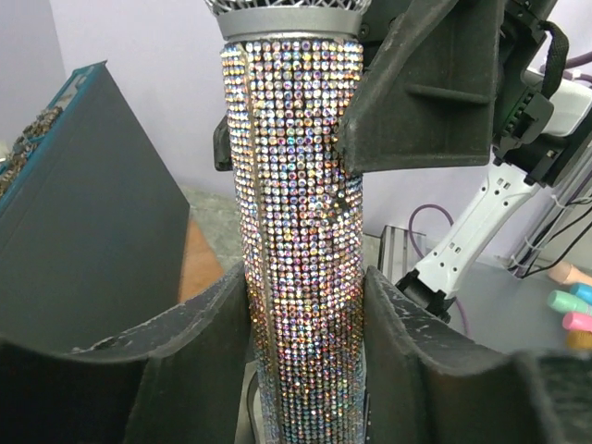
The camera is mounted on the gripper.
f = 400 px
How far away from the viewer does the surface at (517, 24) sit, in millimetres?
Estimated at 219 mm.

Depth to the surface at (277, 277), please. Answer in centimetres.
Maybe 11.3 cm.

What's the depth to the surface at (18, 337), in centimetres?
The camera is 33.0 cm from the surface at (18, 337).

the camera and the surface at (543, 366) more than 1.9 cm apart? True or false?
True

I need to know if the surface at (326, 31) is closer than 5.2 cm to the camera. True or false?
False

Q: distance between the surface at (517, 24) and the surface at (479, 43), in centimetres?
12.2 cm or so.

